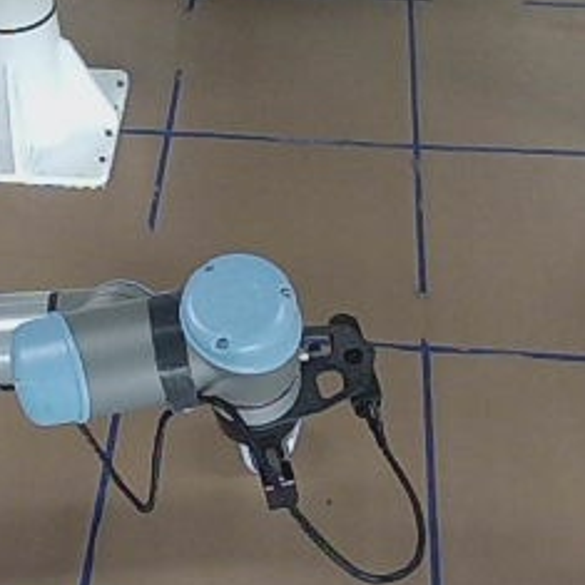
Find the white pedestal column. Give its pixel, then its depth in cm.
(26, 108), 137.0 cm
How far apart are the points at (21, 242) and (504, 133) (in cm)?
79.2
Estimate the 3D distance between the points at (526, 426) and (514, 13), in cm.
89.3
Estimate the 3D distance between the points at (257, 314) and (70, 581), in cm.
58.5
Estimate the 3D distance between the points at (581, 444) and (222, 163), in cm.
69.0
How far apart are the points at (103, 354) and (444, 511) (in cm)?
62.3
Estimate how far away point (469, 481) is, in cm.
112.3
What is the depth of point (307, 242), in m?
1.347
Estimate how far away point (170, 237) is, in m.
1.352
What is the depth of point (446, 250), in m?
1.343
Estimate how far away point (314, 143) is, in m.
1.470
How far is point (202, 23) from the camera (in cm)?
165.3
